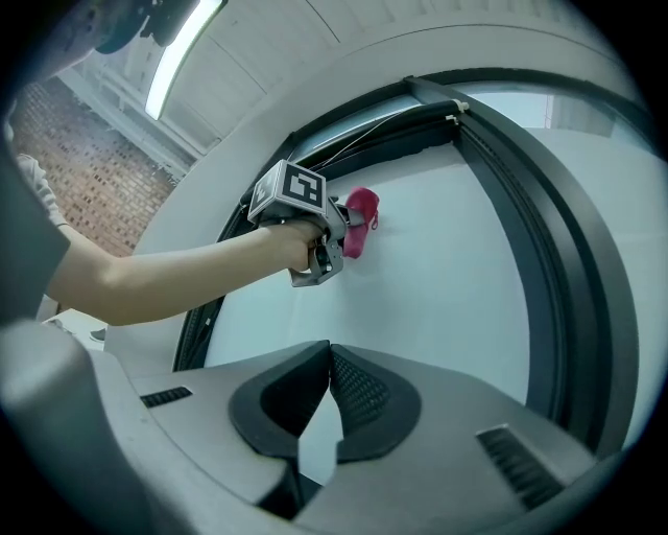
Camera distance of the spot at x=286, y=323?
approximately 325 mm
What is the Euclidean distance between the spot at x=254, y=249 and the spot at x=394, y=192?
approximately 327 mm
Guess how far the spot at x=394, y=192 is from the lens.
approximately 334 mm
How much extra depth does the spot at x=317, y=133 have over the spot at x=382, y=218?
approximately 665 mm
